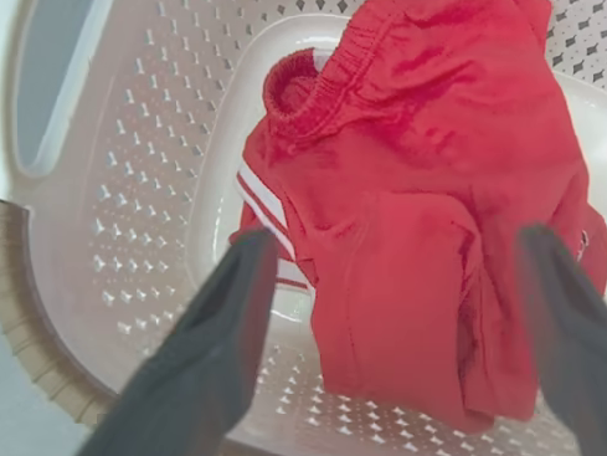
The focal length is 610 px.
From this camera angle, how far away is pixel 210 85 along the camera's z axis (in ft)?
0.985

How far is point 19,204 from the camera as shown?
7.75 inches

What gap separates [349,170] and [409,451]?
122mm

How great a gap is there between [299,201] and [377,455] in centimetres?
11.7

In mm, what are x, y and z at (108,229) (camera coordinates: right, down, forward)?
(-71, 0, 240)

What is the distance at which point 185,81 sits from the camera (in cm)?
28.1

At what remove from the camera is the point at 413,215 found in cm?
24.6

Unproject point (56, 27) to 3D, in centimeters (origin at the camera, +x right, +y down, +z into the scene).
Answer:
(-14.4, -11.9, 38.4)

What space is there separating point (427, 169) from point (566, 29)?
0.380 feet

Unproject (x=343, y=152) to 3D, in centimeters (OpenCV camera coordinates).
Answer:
(1.8, -3.5, 28.3)

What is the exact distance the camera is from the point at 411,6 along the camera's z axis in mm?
274

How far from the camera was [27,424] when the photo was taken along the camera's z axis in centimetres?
35.2

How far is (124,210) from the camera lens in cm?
25.1

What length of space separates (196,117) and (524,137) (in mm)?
152

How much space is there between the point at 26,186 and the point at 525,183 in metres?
0.185

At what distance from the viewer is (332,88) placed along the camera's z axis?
0.283 m

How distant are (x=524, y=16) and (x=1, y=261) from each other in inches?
8.93

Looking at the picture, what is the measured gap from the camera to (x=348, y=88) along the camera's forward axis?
281 mm
